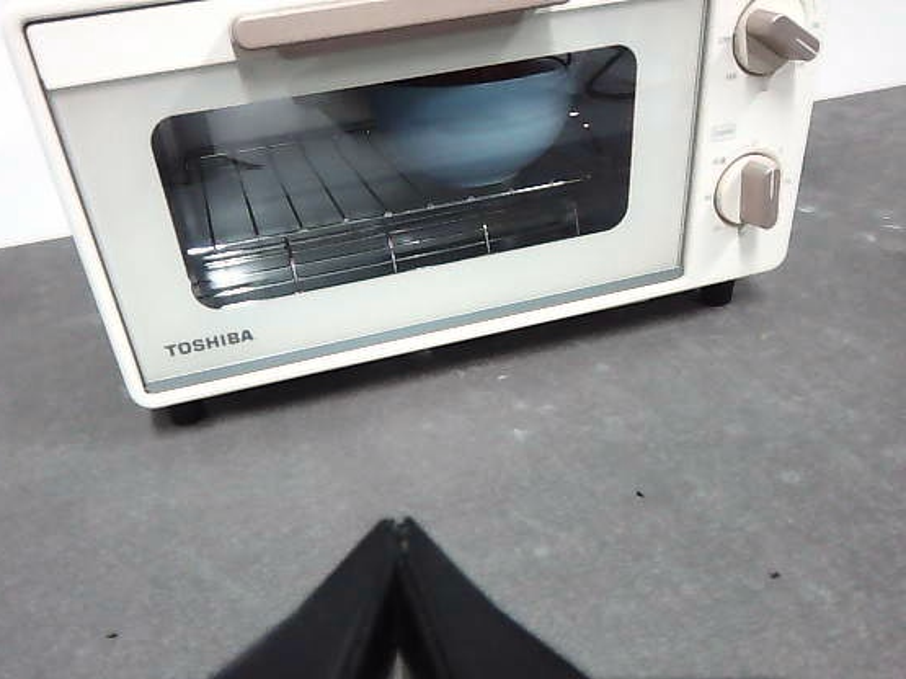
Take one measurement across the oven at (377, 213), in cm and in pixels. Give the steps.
Real size ≈ 36.8 cm
Edges: (67, 213), (792, 213)
Apparent size = 792 - 67 = 725 px
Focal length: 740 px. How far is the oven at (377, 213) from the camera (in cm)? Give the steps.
Distance = focal length × real size / apparent size = 740 × 36.8 / 725 = 37.6 cm
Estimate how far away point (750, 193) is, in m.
0.38
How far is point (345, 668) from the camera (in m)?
0.08
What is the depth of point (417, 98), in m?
0.33
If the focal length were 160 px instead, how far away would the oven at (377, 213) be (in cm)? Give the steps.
Distance = focal length × real size / apparent size = 160 × 36.8 / 725 = 8.1 cm
